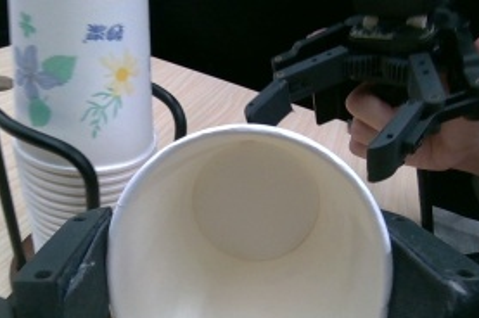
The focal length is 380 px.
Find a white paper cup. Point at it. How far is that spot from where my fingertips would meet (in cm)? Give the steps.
Where the fingertips would meet: pixel (231, 232), depth ≈ 11.4 cm
White paper cup: pixel (251, 261), depth ≈ 11.8 cm
Ahead = object depth - fingertip depth = 11.8 - 11.4 = 0.4 cm
Right of the fingertips ≈ 0.7 cm
Down from the fingertips ≈ 1.0 cm
Total distance = √(ahead² + right² + down²) = √(0.4² + 0.7² + 1.0²) = 1.3 cm
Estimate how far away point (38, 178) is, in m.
0.178
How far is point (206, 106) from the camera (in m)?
0.520
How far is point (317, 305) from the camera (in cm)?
9.7
